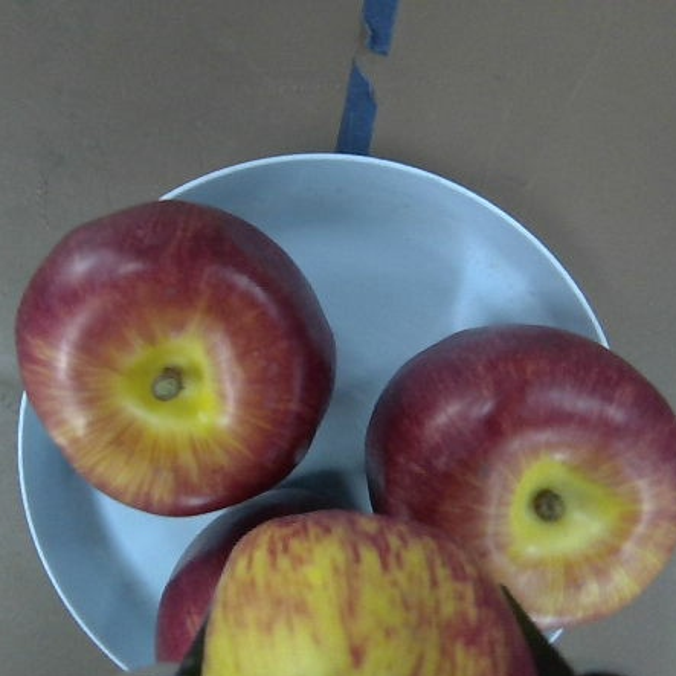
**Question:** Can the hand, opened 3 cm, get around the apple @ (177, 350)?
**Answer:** No.

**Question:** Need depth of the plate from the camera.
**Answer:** 21.6 cm.

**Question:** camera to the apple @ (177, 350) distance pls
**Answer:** 15.9 cm.

